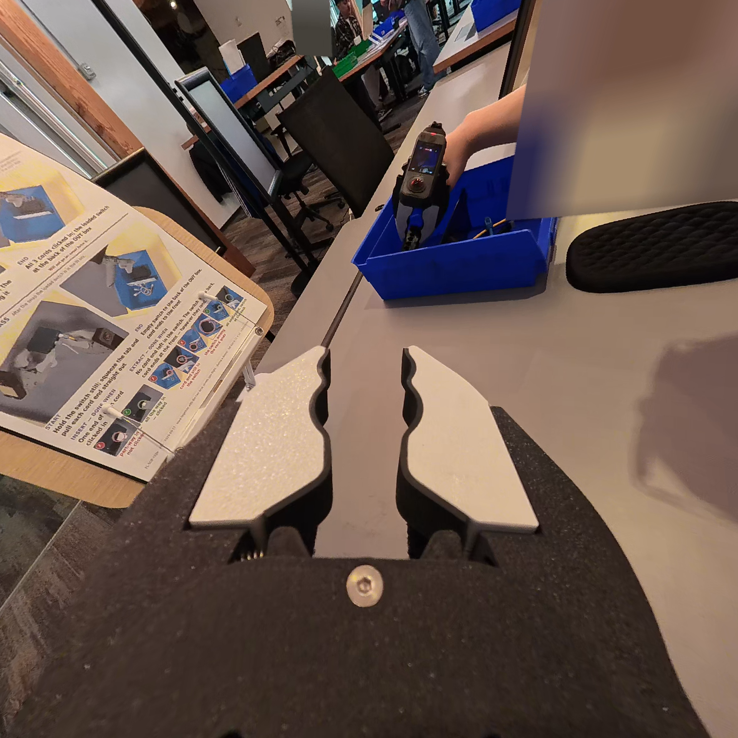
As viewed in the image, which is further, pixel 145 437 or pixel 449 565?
pixel 145 437

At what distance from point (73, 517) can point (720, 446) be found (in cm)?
300.0

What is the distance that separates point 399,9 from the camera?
393.8 centimetres

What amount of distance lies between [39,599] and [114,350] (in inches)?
95.09

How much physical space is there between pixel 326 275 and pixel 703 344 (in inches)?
26.72

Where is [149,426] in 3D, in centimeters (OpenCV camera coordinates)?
(-25.8, 6.8, 36.4)

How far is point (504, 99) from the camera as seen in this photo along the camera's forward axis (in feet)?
1.483

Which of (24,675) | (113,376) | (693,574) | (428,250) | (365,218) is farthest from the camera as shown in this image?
(24,675)

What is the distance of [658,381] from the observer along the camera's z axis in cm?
30.7

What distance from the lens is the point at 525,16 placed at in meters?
0.553

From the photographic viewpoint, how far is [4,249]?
1.078 ft

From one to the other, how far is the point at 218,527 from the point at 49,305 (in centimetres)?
43.0

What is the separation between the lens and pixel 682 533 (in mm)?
238

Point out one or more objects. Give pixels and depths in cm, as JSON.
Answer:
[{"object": "dark partition", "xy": [459, 211], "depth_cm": 54.4}, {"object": "instruction board", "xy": [120, 339], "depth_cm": 36.7}, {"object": "grey counter", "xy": [499, 359], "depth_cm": 40.6}, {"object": "blue bin", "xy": [455, 263], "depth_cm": 46.1}]

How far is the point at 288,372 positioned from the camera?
0.108 meters

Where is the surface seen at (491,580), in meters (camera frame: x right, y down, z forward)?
(0.020, 0.035, 0.050)

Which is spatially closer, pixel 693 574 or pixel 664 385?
pixel 693 574

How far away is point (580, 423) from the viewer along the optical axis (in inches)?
12.46
